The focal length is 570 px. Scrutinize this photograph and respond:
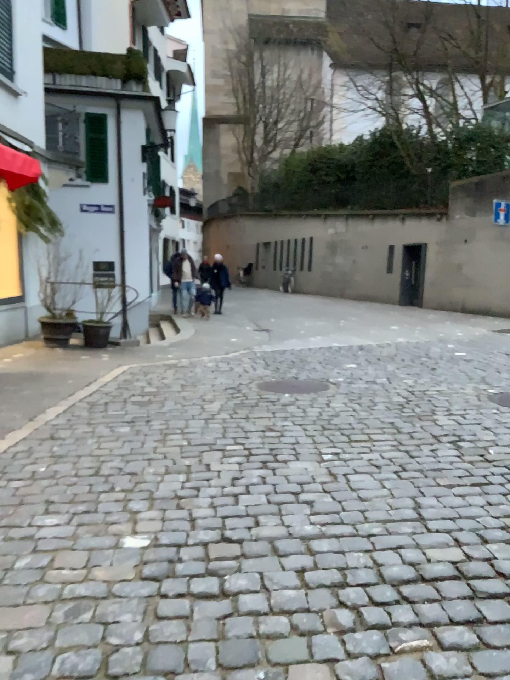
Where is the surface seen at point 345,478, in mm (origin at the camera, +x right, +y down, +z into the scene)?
(536, 853, 3336)

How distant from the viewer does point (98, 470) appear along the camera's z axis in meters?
3.46

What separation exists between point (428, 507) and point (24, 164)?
10.0ft

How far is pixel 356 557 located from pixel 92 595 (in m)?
1.09

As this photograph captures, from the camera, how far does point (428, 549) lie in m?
2.50

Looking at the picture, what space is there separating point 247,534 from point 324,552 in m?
0.38

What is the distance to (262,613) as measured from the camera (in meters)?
2.07

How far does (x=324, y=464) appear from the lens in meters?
3.56

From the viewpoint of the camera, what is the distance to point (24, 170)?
136 inches

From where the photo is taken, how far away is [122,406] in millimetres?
4918

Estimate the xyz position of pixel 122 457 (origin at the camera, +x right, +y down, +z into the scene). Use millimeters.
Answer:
(-856, 808, 3699)

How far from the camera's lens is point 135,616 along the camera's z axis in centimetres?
206

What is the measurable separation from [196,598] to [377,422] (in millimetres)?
2601

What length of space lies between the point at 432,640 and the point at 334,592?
1.31ft

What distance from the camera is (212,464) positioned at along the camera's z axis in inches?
140

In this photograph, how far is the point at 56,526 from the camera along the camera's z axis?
2732mm

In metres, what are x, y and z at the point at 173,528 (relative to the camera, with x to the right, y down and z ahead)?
(-0.39, 0.93, 2.71)
